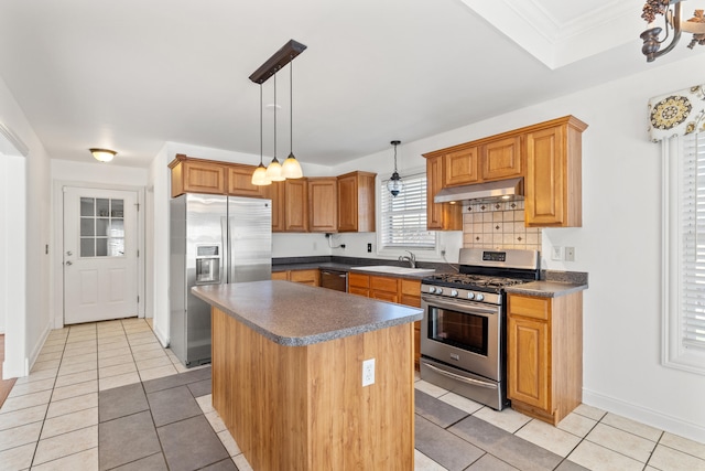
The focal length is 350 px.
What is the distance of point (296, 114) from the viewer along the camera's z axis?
3330mm

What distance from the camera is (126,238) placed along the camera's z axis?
5.61m

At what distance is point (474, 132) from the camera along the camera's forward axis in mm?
3635

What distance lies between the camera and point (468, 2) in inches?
70.1

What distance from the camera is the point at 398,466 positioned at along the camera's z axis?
1796 millimetres

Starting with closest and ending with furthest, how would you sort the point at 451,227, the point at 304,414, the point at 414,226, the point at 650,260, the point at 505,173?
the point at 304,414 → the point at 650,260 → the point at 505,173 → the point at 451,227 → the point at 414,226

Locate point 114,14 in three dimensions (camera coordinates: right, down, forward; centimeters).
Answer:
(-125, -115, 184)

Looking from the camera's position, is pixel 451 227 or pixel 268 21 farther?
pixel 451 227

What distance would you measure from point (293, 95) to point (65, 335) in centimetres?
452

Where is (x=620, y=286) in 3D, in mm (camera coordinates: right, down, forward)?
(1995, 377, 2617)

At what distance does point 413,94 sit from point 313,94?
825mm

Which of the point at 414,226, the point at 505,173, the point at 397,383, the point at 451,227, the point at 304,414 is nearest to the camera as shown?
the point at 304,414

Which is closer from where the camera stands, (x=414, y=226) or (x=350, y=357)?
(x=350, y=357)

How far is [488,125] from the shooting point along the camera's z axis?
11.5 ft

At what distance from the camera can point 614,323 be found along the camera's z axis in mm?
2648

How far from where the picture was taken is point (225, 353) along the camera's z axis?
96.3 inches

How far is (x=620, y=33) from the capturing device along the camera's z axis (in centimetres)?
213

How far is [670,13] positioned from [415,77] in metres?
1.53

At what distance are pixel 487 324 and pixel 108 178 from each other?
579 centimetres

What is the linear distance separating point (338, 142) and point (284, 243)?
1774 millimetres

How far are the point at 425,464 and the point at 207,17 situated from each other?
2777mm

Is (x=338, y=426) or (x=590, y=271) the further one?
(x=590, y=271)

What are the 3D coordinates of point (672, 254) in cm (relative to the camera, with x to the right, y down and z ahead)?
(217, 13, 238)
